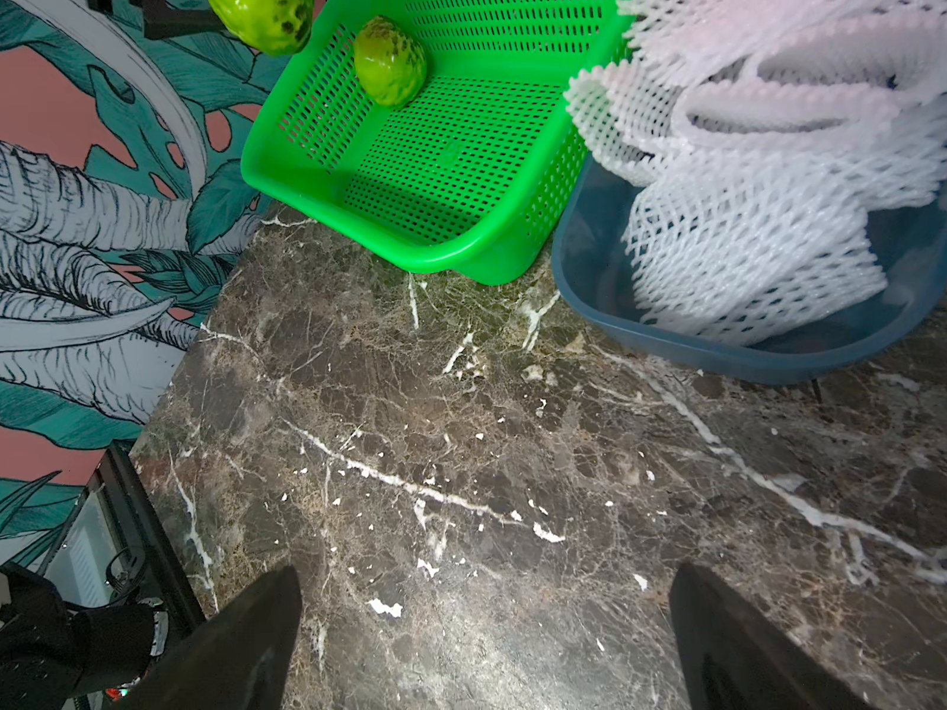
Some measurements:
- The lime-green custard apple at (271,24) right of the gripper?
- No.
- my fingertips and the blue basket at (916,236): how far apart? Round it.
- 23 cm away.
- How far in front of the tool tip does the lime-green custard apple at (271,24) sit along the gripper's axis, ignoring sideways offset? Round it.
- Something like 29 cm.
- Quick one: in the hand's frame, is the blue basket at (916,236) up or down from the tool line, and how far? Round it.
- It's 6 cm up.
